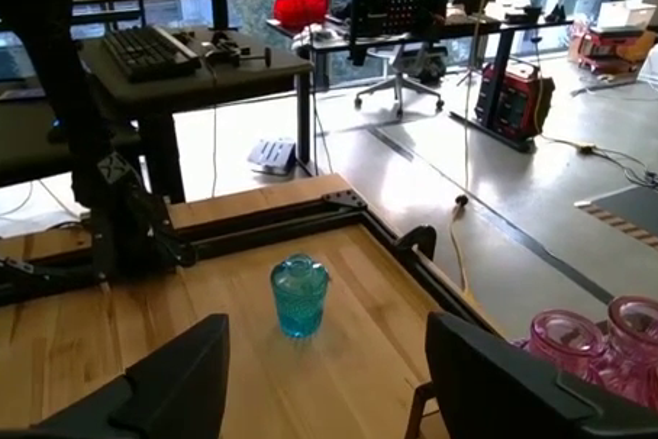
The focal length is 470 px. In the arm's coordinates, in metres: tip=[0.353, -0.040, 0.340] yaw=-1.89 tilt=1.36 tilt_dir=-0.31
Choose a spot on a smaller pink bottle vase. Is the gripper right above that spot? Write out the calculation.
Smaller pink bottle vase: at (651, 336)
Going straight down, the gripper lands: below the image
Gap right in the image ≈ 0.168 m
Gap up in the image ≈ 0.089 m
Image right, in the arm's axes = (cos(yaw), sin(yaw)) = (cos(-1.89), sin(-1.89)) = (-0.314, -0.949)
Image up, in the arm's axes = (-sin(yaw), cos(yaw)) = (0.949, -0.314)
Move = gap right × image right + gap up × image up = 0.168 × (-0.314, -0.949) + 0.089 × (0.949, -0.314) = (0.032, -0.187) m
New position = tip + move = (0.353, -0.040) + (0.032, -0.187) = (0.385, -0.227) m
Distance to move = √(0.032² + (-0.187)²) = 0.190 m
Lined up (within 0.02 m)? 0.190 ≥ 0.02, so no
